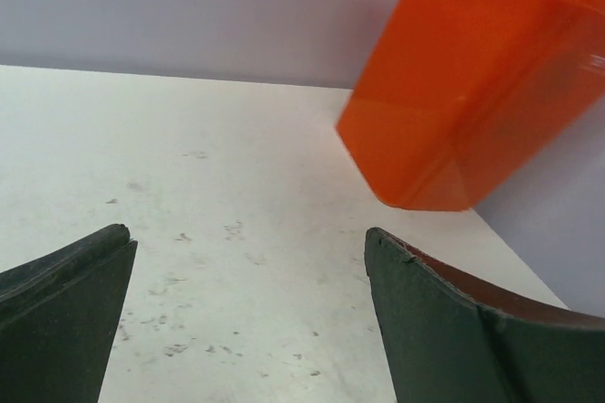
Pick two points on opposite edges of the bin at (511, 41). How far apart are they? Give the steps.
Physical size ≈ 31.2 cm
Edges: (381, 36), (560, 130)
Apparent size = √((560 - 381)² + (130 - 36)²) = 202 px
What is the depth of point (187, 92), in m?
0.69
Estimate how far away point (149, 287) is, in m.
0.41
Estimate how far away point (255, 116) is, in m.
0.72
